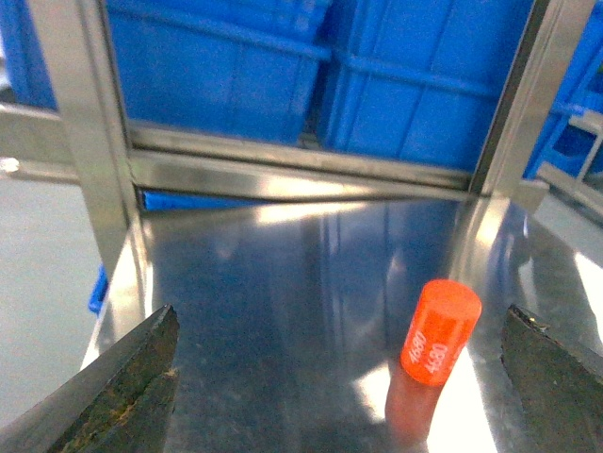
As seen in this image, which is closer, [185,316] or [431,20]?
[185,316]

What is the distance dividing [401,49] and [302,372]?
500mm

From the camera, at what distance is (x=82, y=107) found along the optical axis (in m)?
0.457

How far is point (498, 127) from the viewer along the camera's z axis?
0.613 metres

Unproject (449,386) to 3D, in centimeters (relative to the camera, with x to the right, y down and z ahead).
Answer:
(12.5, 13.3, 33.4)

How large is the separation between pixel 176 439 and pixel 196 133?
0.433m

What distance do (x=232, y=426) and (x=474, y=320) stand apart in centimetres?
20.2

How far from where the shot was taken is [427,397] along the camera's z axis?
0.322 meters

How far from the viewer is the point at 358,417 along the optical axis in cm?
30.3

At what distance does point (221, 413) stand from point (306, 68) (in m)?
0.534

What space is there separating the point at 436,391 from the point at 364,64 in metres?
0.467

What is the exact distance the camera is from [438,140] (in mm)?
685

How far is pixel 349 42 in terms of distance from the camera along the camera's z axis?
22.84 inches

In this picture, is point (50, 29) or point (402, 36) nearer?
point (50, 29)

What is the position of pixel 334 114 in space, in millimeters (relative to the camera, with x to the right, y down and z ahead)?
(43, -201, 638)

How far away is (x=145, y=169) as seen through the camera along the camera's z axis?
21.08 inches

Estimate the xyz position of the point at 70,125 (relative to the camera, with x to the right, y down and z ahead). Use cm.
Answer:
(-29.2, -13.4, 46.6)

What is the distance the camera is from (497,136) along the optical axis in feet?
2.024

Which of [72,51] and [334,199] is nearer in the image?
[72,51]

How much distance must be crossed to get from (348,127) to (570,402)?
60.7 cm

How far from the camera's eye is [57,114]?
0.509 metres
